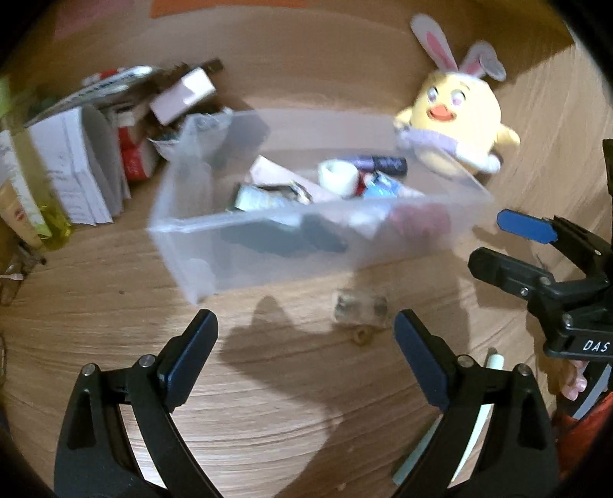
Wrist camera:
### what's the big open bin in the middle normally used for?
It's normally used for storing and organising small items.

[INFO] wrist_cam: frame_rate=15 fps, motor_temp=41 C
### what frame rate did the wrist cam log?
The wrist cam logged 15 fps.

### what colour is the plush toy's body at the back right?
Yellow

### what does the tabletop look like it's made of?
It looks like wood, or a wood-grain laminate.

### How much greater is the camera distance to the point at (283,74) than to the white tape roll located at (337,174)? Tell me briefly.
Just about 45mm.

